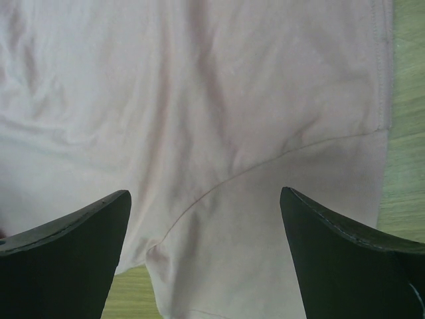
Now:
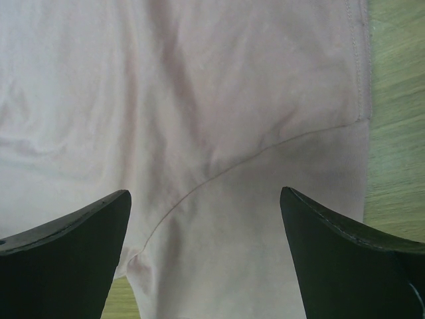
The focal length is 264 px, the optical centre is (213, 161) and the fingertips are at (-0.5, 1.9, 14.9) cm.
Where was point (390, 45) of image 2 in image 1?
[412, 62]
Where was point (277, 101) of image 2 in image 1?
[301, 108]
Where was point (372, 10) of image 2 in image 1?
[397, 29]
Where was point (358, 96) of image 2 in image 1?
[379, 107]
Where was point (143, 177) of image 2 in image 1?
[169, 172]
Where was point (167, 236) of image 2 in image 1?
[188, 229]
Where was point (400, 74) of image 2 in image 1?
[420, 90]
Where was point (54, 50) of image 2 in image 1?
[97, 50]
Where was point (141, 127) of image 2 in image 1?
[171, 125]
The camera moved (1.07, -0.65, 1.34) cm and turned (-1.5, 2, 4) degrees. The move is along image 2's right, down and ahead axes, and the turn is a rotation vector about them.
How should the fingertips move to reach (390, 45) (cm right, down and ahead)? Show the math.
Same point in image 1: (412, 62)
Lens distortion: small
With the camera's turn undone = (412, 62) rotated by (1.5, -2, -4) degrees = (393, 43)
Parallax in x = 393 - 390 = 3 px, too small to triangulate
Depth ≈ 13.8 cm
Right of the camera ≈ 9.4 cm
Down from the camera ≈ -6.2 cm
Offset = (right, down, depth) - fingertips = (9.4, -6.2, 13.8) - (-0.5, 1.9, 14.9) = (9.9, -8.1, -1.1) cm
Is that point where the fingertips would close? no
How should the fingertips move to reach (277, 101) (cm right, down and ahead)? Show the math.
Same point in image 1: (301, 108)
Lens distortion: small, but the shift is too small to rely on once the turn is undone
Depth ≈ 16.4 cm
Right of the camera = (x - centre x) · depth / focal length = (277 - 213) · 16.4 / 264 = 4.0 cm
Down from the camera = (y - centre y) · depth / focal length = (101 - 161) · 16.4 / 264 = -3.7 cm
Offset = (right, down, depth) - fingertips = (4.0, -3.7, 16.4) - (-0.5, 1.9, 14.9) = (4.5, -5.6, 1.5) cm
Is that point where the fingertips would close? no
